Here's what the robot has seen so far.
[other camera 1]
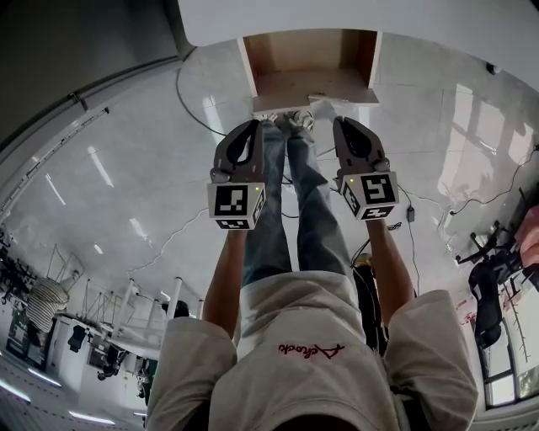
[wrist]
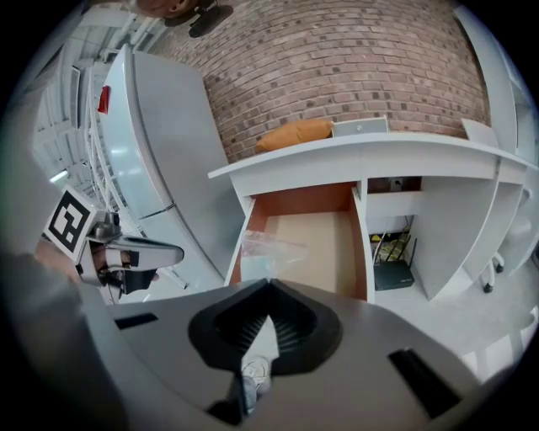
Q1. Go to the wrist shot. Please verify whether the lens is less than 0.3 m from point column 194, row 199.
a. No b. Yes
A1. a. No

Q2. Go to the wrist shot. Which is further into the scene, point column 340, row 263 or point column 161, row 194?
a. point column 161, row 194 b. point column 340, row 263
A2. a. point column 161, row 194

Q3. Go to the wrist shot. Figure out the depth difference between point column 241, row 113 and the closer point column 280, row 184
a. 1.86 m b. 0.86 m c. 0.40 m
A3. c. 0.40 m

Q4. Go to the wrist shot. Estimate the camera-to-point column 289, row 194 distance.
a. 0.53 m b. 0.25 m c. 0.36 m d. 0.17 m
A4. c. 0.36 m

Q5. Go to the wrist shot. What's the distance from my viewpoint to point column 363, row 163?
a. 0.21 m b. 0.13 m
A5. a. 0.21 m

